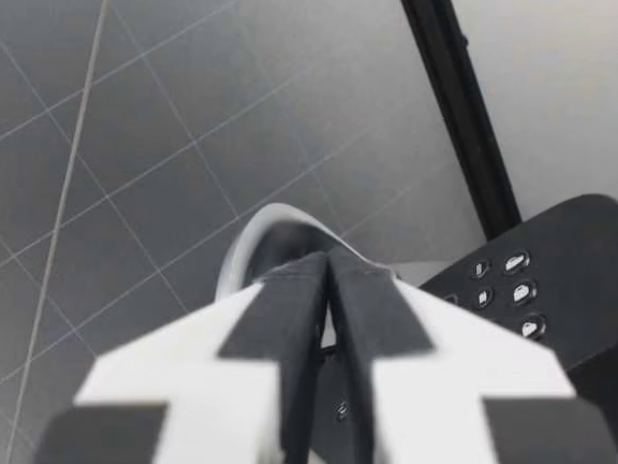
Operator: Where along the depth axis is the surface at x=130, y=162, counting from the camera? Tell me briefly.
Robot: Its depth is about 32.8 centimeters.
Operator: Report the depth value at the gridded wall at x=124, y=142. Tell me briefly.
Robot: I'd say 32.5 centimeters.
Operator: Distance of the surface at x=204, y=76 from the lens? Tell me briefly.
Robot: 33.3 centimeters or so.
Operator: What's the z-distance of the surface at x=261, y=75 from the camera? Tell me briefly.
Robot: Somewhere near 34.5 centimeters.
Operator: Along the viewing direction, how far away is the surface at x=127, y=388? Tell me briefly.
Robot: It's 6.3 centimeters away.
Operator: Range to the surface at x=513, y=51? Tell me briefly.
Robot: Roughly 37.1 centimeters.
